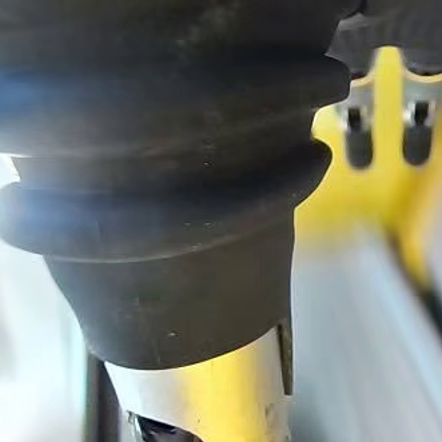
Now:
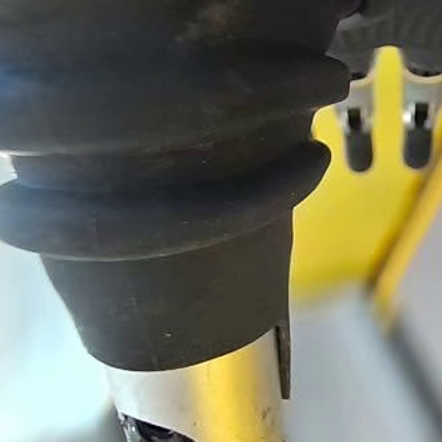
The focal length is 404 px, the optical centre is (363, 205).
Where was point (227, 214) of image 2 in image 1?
on the gripper
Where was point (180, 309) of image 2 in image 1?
on the gripper
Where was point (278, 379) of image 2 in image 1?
on the gripper
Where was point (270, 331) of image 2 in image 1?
on the gripper
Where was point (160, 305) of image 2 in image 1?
on the gripper
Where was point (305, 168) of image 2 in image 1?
on the gripper
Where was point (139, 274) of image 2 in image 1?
on the gripper
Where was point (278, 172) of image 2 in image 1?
on the gripper
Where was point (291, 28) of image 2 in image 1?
on the gripper
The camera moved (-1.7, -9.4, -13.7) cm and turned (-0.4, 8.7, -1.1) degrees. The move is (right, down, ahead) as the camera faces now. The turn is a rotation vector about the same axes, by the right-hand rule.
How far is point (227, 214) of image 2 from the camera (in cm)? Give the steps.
Match in image 1: it moves with the camera, so can't triangulate
Estimated depth ~ 6.0 cm
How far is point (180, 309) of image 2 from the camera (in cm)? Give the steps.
Match in image 1: it moves with the camera, so can't triangulate
Estimated depth ~ 7.0 cm
